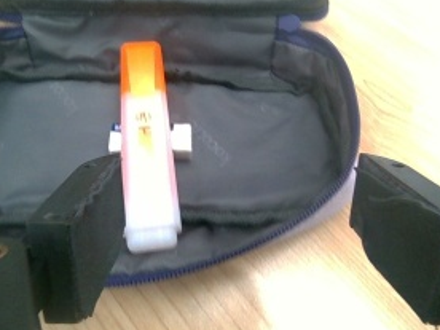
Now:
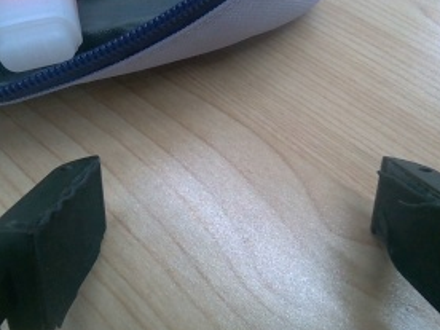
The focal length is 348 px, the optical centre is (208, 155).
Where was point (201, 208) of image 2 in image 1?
out of view
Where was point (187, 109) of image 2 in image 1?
[241, 273]
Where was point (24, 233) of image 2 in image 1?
on the gripper
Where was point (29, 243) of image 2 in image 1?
on the gripper
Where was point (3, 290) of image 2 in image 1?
on the gripper
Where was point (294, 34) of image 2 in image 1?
[326, 215]
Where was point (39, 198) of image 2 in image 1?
on the gripper
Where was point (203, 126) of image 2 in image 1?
[251, 291]
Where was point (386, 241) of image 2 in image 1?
on the gripper
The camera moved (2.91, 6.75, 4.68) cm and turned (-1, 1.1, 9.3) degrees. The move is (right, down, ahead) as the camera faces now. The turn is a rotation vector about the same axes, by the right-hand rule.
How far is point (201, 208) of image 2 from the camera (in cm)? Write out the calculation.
Same point in image 1: out of view, so can't triangulate
Estimated depth: about 10.5 cm
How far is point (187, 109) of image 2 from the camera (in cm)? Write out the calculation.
Same point in image 1: (241, 273)
Lens distortion: small
Without the rotation = (241, 273) rotated by (1, -1.1, -9.3) degrees = (252, 260)
Parallax in y = 260 - 109 = 151 px
Pixels from centre = 260 - 155 = 105 px
Depth = (focal length * move down - pixels from centre * move ahead) / parallax = (348 * 6.75 - 105 * 4.68) / 151 = (2349 - 491.4) / 151 = 1857.6 / 151 = 12.3 cm
